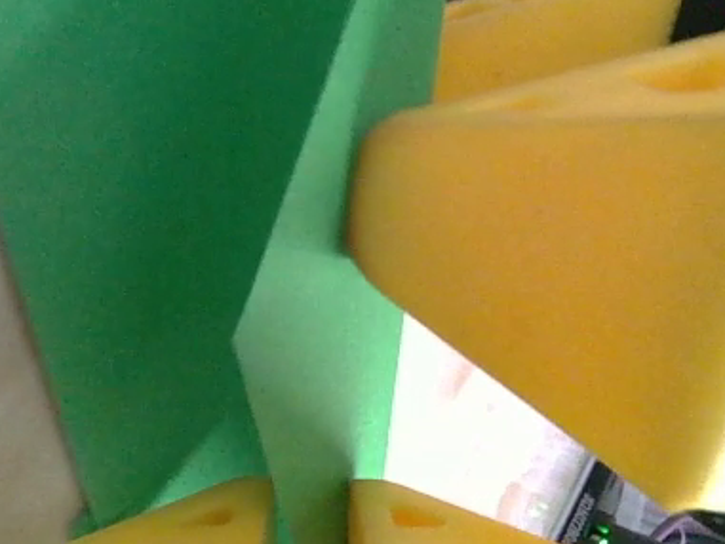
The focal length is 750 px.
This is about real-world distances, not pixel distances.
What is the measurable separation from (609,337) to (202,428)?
5.2cm

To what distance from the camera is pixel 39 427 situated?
0.080 meters

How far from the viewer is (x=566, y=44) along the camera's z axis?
112 millimetres

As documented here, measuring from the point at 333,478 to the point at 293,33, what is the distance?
50 millimetres

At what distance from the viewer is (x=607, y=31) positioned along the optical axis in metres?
0.114

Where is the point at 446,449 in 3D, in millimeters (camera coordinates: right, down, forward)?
(22, 47, 202)

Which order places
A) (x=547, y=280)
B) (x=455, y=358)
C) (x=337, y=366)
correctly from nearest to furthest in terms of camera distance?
(x=547, y=280) < (x=337, y=366) < (x=455, y=358)

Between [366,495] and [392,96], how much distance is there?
0.044 m

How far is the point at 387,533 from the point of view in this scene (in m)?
0.076

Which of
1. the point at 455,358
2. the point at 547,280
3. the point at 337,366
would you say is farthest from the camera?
the point at 455,358

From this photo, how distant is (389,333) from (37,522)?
46mm

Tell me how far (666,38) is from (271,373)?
8.4cm

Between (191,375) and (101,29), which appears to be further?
(191,375)

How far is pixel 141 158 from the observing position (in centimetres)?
7.7

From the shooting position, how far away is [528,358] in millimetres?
65

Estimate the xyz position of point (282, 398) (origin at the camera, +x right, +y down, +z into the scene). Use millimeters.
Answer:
(-8, 13, 76)

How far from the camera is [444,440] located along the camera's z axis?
0.199 meters

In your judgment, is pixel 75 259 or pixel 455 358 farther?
pixel 455 358

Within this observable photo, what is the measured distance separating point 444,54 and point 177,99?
0.046 m

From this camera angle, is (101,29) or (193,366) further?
(193,366)

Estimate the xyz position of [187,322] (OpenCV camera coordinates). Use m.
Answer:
(-0.021, 0.006, 0.087)

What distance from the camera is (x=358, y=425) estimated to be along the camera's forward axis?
0.294 ft

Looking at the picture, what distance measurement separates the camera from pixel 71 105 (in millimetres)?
70
